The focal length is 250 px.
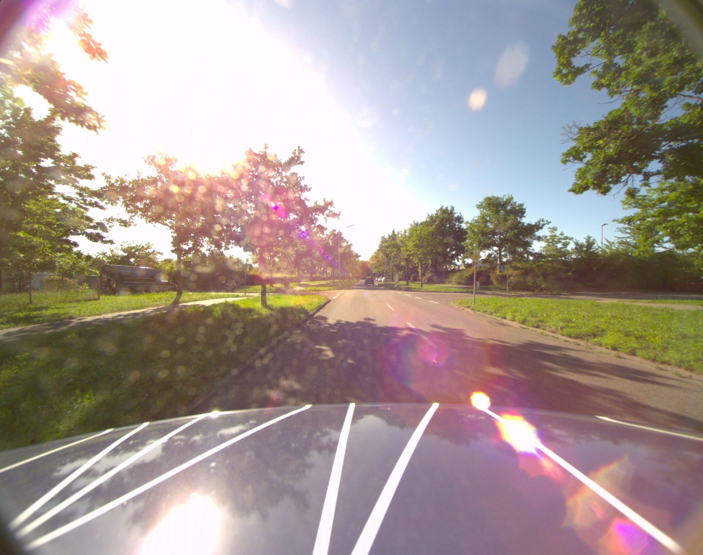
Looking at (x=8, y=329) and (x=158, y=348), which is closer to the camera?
(x=158, y=348)

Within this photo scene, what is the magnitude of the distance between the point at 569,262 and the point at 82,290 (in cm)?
4447

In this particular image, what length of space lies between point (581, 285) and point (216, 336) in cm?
3549

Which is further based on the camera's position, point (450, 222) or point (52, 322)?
point (450, 222)

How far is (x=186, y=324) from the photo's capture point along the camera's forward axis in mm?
7979

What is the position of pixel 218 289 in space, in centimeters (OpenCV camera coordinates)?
(-1921, 136, 3538)

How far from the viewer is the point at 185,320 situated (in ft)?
27.7

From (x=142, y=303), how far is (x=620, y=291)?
40392mm

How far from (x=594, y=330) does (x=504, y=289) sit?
22.4 m

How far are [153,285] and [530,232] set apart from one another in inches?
1450

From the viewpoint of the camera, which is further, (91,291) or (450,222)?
(450,222)

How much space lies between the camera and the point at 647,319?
28.1 feet

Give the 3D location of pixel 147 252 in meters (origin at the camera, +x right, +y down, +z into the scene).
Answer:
(-30.93, -4.22, 37.12)

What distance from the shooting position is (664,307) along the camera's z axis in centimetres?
1196

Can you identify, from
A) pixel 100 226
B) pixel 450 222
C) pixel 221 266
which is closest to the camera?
pixel 100 226

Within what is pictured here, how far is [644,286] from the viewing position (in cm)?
2525

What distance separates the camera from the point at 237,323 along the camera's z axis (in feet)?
27.2

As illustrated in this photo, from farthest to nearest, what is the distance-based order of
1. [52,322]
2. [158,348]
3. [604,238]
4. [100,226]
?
[604,238]
[100,226]
[52,322]
[158,348]

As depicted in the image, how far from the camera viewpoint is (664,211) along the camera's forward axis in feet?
41.0

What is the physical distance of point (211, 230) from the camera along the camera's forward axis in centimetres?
1099

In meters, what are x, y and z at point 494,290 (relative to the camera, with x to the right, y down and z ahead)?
(15.68, 1.11, 27.28)

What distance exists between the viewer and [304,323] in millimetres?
8867

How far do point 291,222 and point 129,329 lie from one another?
6.93 metres
